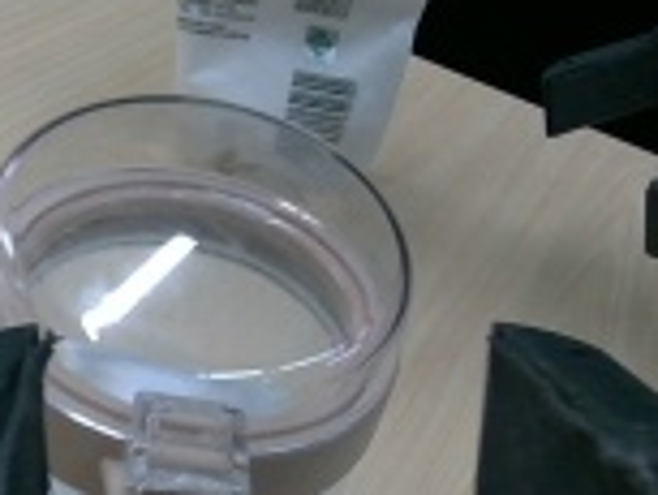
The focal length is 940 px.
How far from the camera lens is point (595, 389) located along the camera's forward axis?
0.093 metres

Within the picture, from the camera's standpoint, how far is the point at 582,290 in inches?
15.36

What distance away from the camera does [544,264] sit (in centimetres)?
39.8

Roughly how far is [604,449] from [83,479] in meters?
0.092

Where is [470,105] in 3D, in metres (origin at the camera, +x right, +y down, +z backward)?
(0.070, -0.072, -0.505)

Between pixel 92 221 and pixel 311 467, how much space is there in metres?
0.068

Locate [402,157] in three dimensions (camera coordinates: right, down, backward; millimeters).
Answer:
(31, -40, -440)

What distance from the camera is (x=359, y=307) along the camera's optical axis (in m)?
0.184

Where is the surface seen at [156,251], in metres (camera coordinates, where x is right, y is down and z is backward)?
(-0.035, 0.001, -0.186)

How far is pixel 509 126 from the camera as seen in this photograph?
49.5 cm

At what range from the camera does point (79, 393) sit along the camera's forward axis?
0.144 meters

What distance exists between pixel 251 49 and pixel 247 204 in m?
0.180

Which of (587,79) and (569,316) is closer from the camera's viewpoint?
(587,79)

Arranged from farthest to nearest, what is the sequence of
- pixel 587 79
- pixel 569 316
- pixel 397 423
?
pixel 569 316
pixel 587 79
pixel 397 423

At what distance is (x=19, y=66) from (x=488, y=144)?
0.225 m

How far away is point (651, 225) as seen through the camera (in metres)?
0.269

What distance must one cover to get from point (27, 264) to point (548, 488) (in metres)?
0.108

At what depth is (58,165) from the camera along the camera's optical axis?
18.2 cm

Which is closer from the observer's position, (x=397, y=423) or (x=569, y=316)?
(x=397, y=423)

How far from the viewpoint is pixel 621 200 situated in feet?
1.520

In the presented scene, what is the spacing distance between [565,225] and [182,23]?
18.8 cm

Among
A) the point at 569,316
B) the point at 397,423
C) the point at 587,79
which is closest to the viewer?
the point at 397,423
